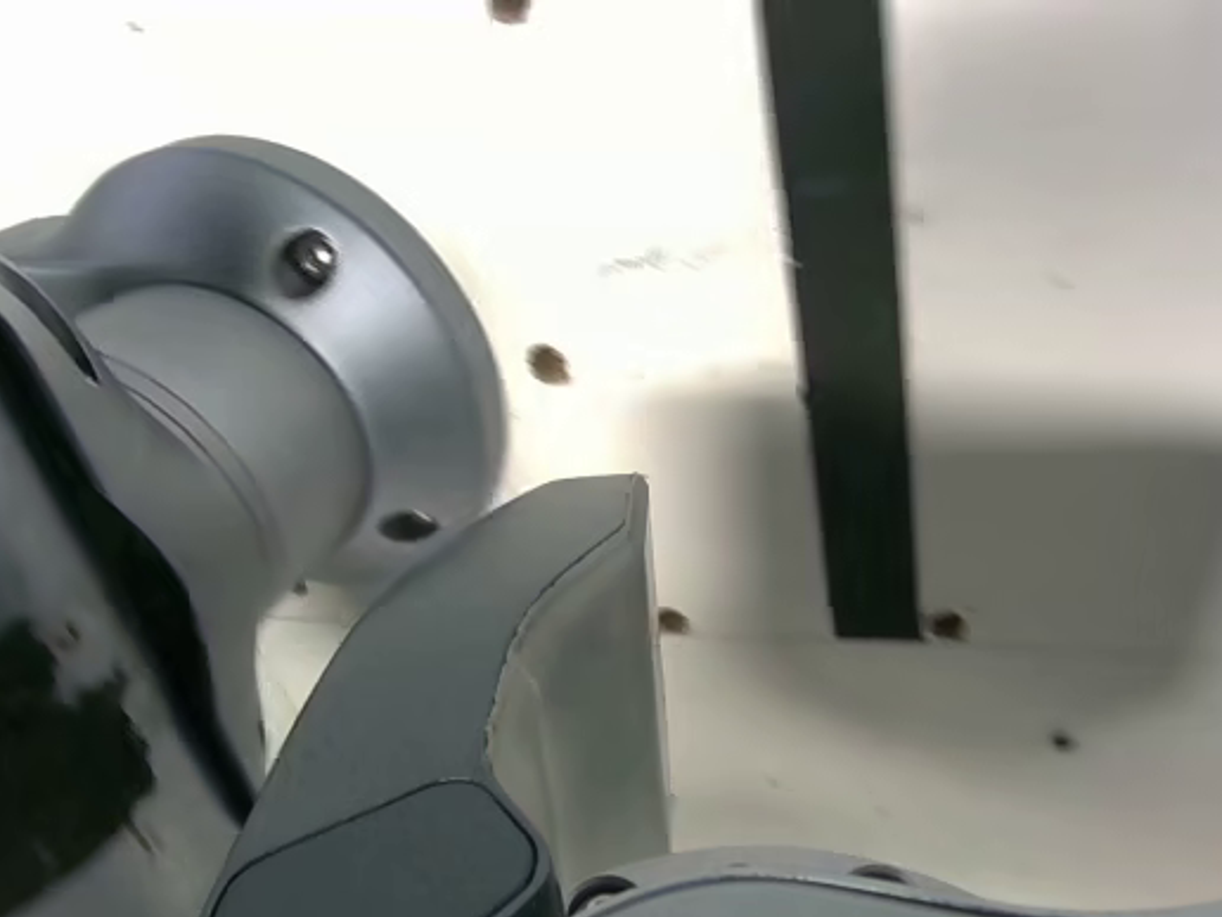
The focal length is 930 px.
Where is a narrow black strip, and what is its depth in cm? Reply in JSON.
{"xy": [825, 58], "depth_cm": 14.5}
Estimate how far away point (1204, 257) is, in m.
0.147
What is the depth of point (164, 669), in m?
0.145
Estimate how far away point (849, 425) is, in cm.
18.3
